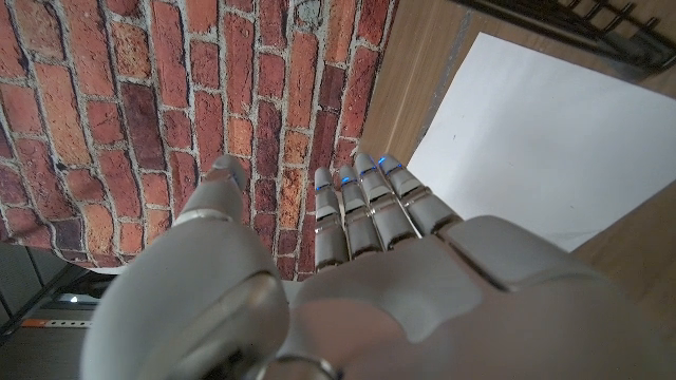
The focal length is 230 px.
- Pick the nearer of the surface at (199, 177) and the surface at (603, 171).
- The surface at (603, 171).
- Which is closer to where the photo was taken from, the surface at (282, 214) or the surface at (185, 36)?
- The surface at (185, 36).
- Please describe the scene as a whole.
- A grey robotic hand with blue accents near its fingertips occupies the lower part of the view. Beyond it, a red brick-patterned covering with visible ripples extends across the left and centre, while a white sheet rests on a wood-toned surface at the right. Dark metallic-looking objects are partly visible in the upper right corner.
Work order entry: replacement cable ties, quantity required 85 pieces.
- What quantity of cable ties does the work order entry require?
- 85 pieces.
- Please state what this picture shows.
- The picture shows a grey robotic hand extended over a brick-patterned surface, with a white sheet lying on a wood-toned surface to the right.
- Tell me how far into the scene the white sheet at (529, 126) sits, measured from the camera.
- Approx. 20.6 cm.
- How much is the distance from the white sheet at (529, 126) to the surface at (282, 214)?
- Approx. 60.5 cm.
